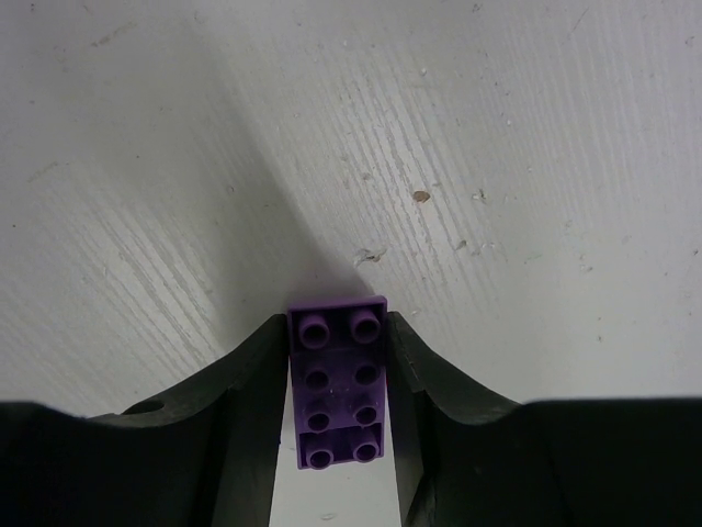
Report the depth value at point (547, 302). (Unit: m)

0.172

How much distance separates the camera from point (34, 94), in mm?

115

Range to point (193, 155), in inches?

5.0

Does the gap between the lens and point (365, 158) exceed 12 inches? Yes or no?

No.

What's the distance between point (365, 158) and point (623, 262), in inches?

4.5

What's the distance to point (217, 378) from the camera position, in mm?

90

